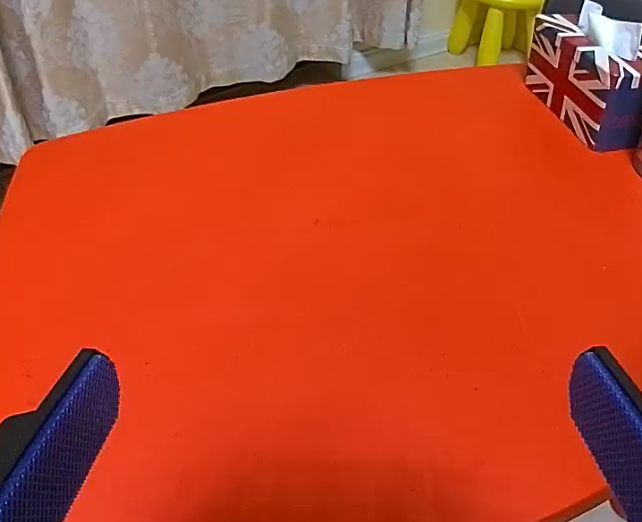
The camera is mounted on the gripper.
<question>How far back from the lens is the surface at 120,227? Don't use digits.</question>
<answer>forty-seven centimetres</answer>
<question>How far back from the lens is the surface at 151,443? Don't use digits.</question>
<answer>thirty-three centimetres</answer>
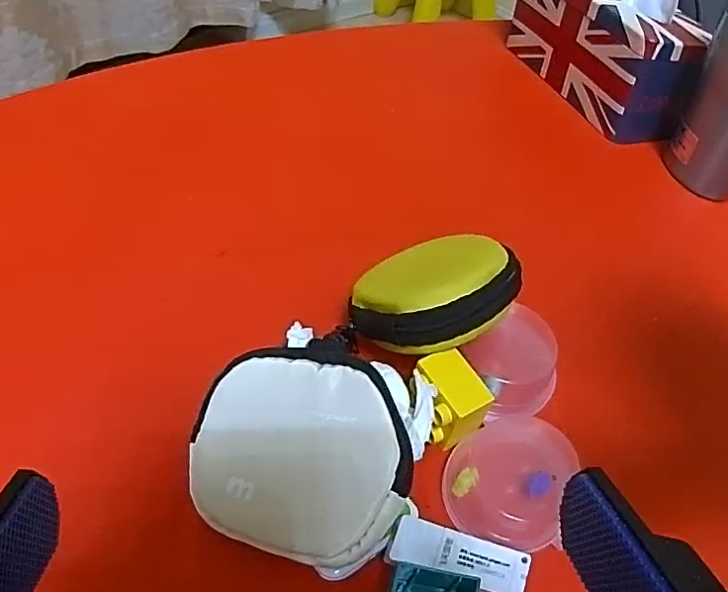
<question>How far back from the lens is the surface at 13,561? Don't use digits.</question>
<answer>eight centimetres</answer>
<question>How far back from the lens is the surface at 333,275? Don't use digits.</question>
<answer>thirty-two centimetres</answer>
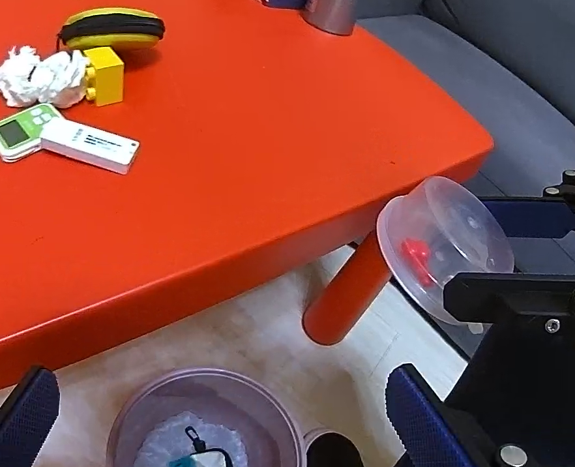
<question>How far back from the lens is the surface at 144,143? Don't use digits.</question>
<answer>twenty-three centimetres</answer>
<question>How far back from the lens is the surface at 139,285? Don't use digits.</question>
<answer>seventeen centimetres</answer>
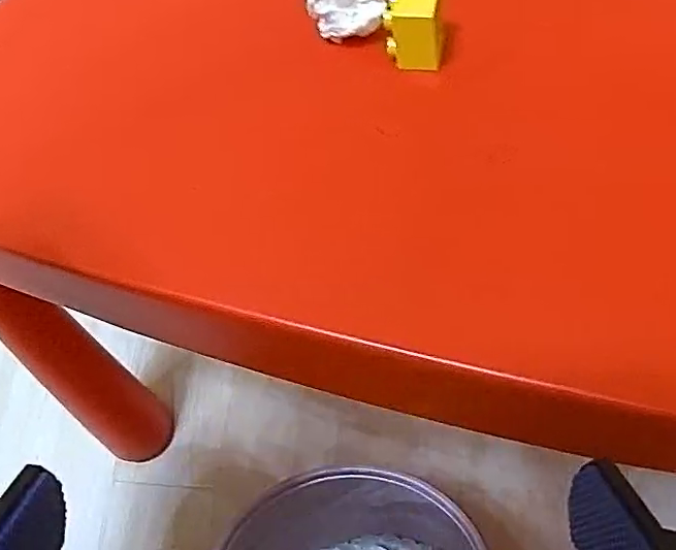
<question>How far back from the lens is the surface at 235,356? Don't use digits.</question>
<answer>twenty-five centimetres</answer>
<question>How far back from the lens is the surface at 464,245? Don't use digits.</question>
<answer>twenty-three centimetres</answer>
